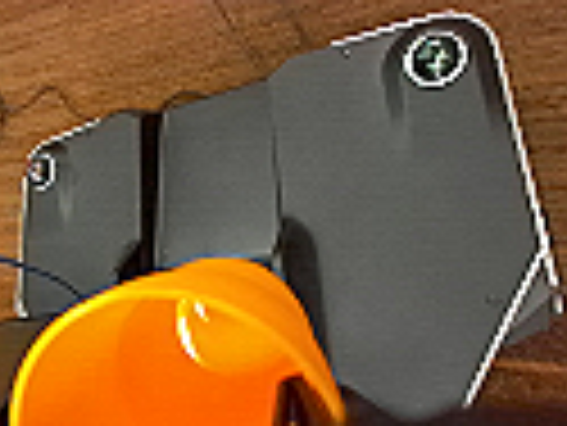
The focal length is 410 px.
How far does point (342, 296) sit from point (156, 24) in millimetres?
662

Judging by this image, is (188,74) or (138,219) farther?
(188,74)

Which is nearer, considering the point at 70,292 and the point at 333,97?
the point at 333,97

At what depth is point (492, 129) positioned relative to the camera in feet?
1.295

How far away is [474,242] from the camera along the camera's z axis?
15.09 inches

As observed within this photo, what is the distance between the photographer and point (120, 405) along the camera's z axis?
13.1cm

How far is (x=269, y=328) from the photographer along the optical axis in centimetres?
10.1

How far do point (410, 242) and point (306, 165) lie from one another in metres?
0.133

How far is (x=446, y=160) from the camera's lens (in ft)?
1.323

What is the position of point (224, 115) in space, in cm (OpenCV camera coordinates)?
(-8.2, -13.4, 55.8)

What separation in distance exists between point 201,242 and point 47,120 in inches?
25.26

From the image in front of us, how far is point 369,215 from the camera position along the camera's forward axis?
0.417 meters

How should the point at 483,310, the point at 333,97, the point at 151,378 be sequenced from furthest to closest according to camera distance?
1. the point at 333,97
2. the point at 483,310
3. the point at 151,378

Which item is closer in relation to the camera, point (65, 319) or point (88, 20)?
point (65, 319)

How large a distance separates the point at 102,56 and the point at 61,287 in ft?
1.762

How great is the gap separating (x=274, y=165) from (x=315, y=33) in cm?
25.8

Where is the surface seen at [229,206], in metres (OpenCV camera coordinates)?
(-0.070, -0.009, 0.518)

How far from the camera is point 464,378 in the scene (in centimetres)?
36.6

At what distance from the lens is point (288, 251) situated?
432 mm

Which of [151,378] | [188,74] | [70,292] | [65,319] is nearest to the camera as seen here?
[65,319]

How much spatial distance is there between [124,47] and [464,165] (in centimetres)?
71.2

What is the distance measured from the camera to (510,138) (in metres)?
0.389

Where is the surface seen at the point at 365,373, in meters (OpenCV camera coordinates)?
(0.076, 0.152, 0.394)
